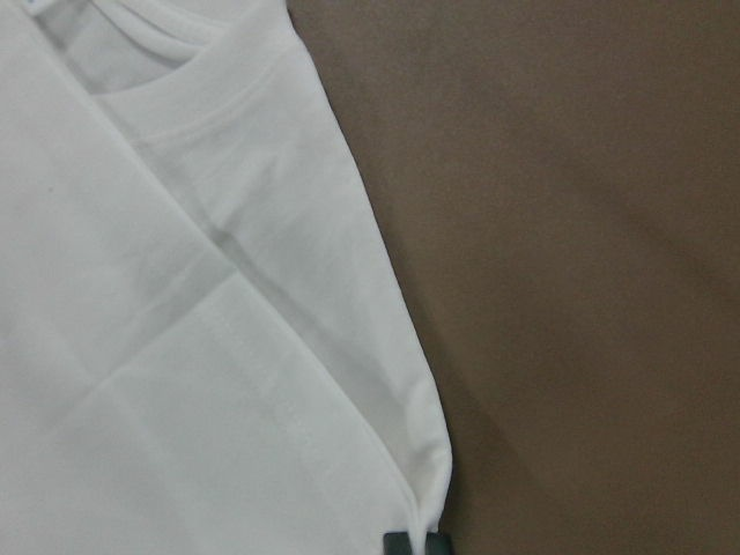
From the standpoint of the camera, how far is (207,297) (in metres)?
0.190

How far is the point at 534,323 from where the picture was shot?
6.56 inches

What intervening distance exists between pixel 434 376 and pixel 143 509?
0.376ft

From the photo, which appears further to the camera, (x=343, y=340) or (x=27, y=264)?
(x=27, y=264)

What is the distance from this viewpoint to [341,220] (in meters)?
0.181

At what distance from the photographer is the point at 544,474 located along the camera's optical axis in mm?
163

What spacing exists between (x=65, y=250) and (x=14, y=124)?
2.26 inches

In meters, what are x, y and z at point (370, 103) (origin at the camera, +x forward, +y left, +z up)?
(0.183, 0.000, 0.059)

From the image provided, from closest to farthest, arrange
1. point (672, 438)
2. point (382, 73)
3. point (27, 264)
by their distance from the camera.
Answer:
1. point (672, 438)
2. point (382, 73)
3. point (27, 264)

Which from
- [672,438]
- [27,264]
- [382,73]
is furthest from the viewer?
[27,264]

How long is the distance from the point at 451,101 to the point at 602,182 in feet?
0.179

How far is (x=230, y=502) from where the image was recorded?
7.17 inches

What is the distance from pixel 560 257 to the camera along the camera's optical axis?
16.6 centimetres

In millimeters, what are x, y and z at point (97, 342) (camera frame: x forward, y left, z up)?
(199, 102, -25)

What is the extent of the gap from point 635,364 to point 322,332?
9.8cm

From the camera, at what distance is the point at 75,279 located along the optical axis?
203mm

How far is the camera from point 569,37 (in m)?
0.170

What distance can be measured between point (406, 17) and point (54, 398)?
18.9 centimetres

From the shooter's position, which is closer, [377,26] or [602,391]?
[602,391]

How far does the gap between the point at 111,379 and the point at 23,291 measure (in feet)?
0.173

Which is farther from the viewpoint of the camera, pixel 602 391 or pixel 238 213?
pixel 238 213

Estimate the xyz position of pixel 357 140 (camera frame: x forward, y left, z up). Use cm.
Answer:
(18.3, 0.5, 4.6)

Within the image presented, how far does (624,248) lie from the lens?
0.162 m
